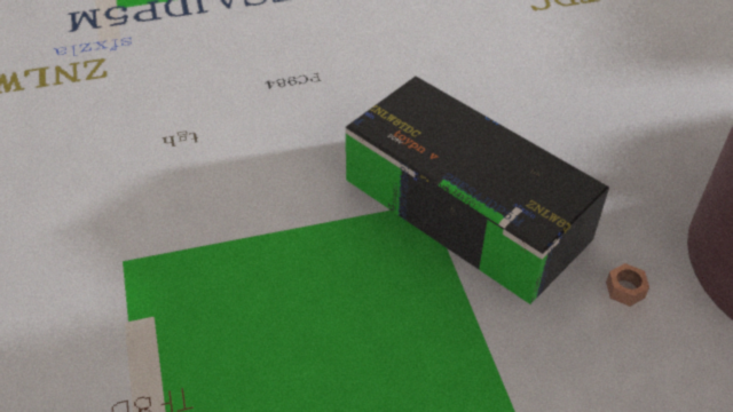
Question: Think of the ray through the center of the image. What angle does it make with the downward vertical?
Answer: 42°

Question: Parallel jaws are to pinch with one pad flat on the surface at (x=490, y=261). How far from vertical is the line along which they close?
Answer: 90°

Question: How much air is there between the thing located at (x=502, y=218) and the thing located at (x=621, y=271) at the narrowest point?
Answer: 0.6 in

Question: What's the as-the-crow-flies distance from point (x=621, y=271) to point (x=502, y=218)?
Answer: 2.1 in

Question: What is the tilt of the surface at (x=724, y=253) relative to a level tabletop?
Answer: 90°

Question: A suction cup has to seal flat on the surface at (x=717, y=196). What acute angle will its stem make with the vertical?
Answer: 90°

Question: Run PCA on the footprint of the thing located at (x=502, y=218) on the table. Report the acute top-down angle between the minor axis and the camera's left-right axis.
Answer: 48°

